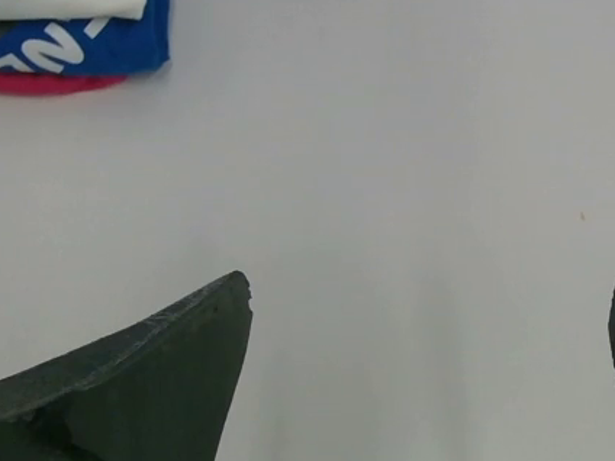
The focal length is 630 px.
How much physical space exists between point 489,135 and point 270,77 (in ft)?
0.56

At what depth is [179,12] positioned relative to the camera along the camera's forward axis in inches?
18.94

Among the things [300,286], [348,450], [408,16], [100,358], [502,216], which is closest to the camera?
[100,358]

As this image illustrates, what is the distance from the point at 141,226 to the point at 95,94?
0.333ft

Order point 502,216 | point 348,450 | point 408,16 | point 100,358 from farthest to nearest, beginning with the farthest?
point 408,16 → point 502,216 → point 348,450 → point 100,358

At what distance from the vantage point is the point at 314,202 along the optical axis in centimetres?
42.4

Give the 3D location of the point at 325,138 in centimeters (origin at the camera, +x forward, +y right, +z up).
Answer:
(44.9, 1.4, 6.5)

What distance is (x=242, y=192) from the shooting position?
0.42 meters

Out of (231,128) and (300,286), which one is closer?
(300,286)

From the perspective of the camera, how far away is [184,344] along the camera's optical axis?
11.6 centimetres

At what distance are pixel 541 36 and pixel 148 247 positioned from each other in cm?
38.3

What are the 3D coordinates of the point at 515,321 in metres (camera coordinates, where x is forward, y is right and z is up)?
(0.404, 0.139, -0.061)

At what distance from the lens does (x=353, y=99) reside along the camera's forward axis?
469 mm

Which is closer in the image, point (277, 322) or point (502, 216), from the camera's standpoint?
point (277, 322)

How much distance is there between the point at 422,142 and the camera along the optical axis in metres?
0.46

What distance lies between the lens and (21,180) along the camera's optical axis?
40.3 centimetres

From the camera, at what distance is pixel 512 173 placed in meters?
0.46

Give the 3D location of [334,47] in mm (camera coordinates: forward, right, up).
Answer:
(490, 22, 143)

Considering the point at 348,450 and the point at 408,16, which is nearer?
the point at 348,450

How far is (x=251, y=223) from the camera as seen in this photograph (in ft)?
1.35

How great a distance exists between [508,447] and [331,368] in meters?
0.12

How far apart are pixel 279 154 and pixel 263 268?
8.5 centimetres

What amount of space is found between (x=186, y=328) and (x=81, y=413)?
0.03 m
